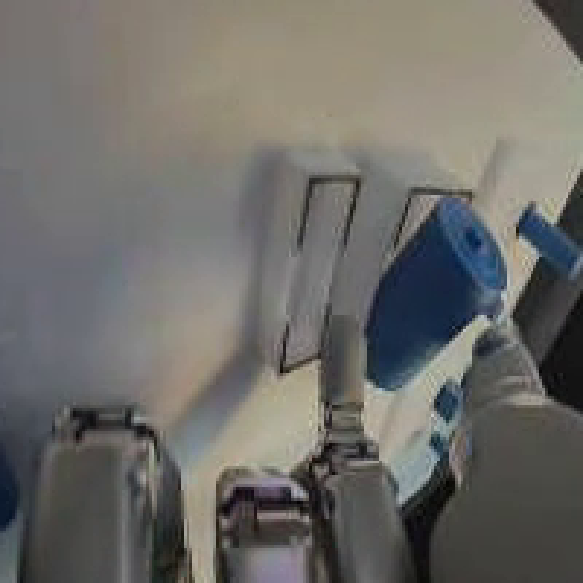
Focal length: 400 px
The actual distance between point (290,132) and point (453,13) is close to 6.6 centimetres.
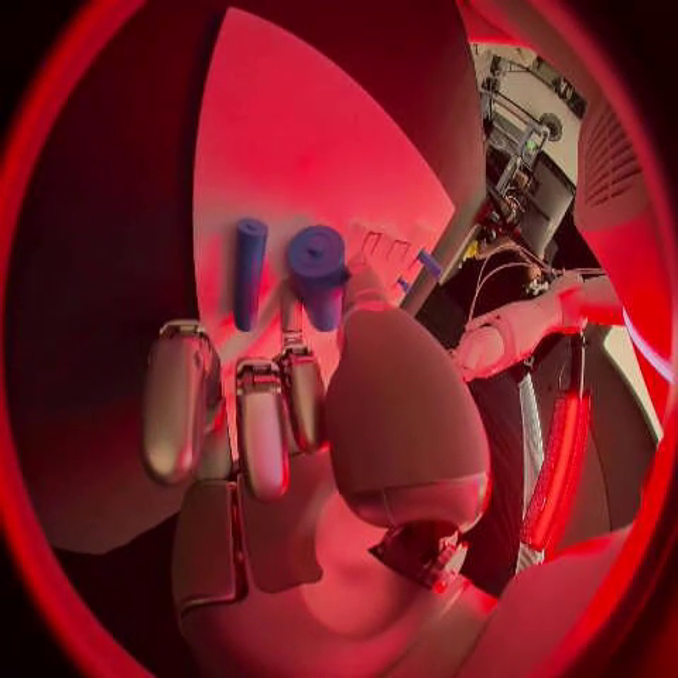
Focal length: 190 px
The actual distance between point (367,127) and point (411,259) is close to 20.5 centimetres.
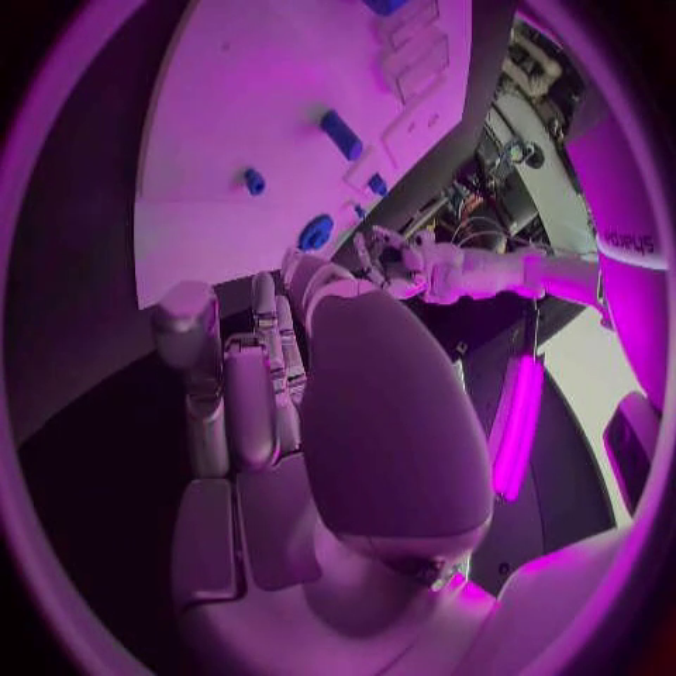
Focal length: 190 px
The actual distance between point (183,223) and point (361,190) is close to 25.3 centimetres.
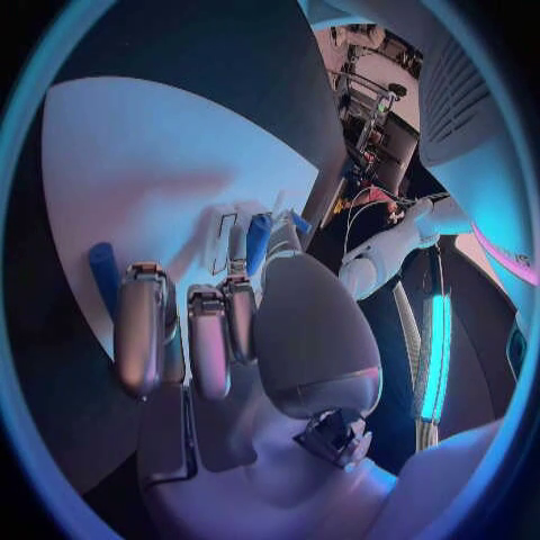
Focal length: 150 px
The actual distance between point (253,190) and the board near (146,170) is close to 11.3 centimetres.
